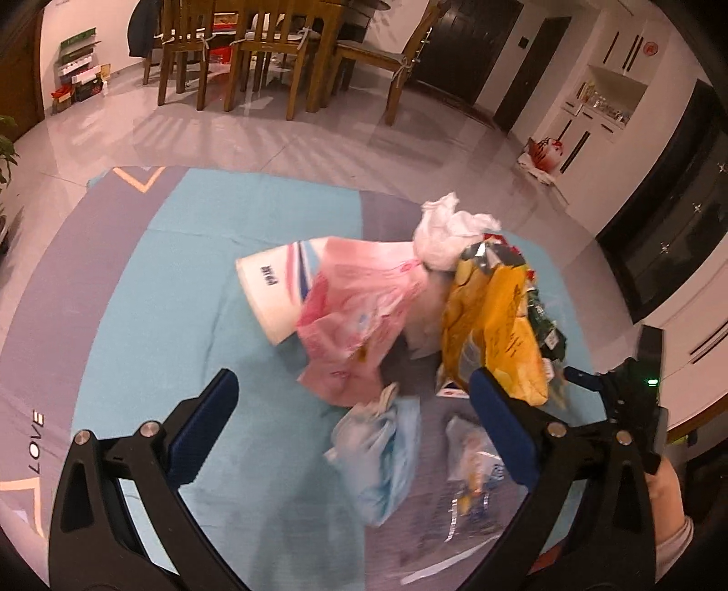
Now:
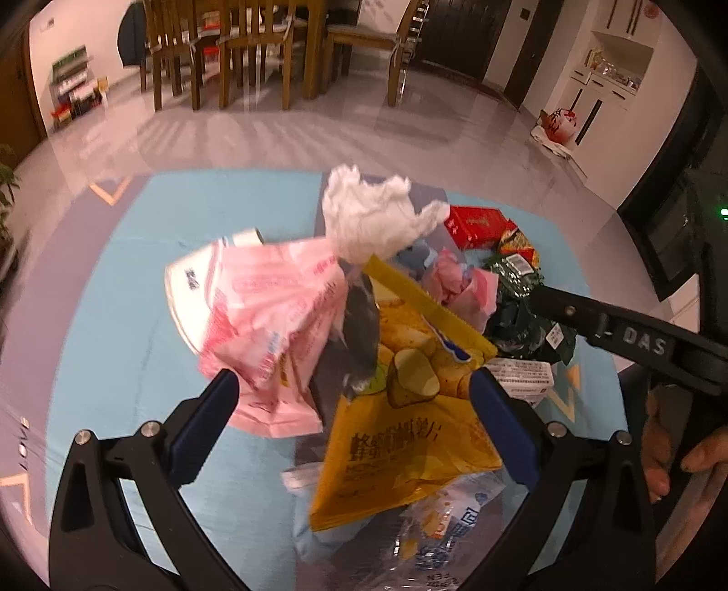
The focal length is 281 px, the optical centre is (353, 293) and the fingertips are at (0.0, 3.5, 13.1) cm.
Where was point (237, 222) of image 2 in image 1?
[288, 226]
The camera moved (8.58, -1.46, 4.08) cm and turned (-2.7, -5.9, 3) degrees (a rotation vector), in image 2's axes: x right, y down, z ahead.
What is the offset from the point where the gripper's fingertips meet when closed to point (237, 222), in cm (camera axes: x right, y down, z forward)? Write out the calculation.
Match in image 1: (288, 226)
Lens distortion: too large to triangulate
Depth by eye ≈ 32.2 cm
Right of the camera ≈ -14.6 cm
Down from the camera ≈ -8.9 cm
Offset = (right, down, depth) − fingertips = (-14.6, -8.9, 32.2) − (0.0, 3.5, 13.1) = (-14.6, -12.4, 19.1) cm
Would the fingertips close on that exact spot? no
